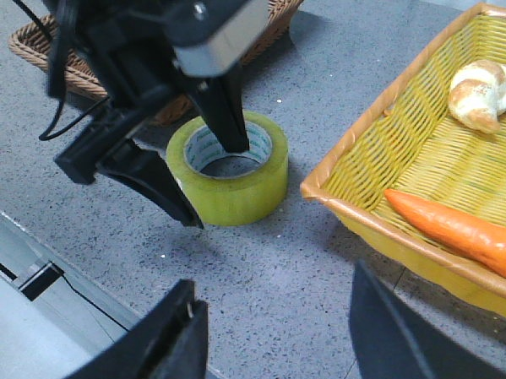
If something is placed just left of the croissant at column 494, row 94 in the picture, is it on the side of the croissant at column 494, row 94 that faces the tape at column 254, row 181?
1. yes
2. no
1
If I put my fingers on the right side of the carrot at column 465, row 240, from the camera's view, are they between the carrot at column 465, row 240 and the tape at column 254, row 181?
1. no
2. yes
1
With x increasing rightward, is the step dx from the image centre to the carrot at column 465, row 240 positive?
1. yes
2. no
1
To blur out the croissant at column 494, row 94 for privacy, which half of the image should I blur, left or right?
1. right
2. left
1
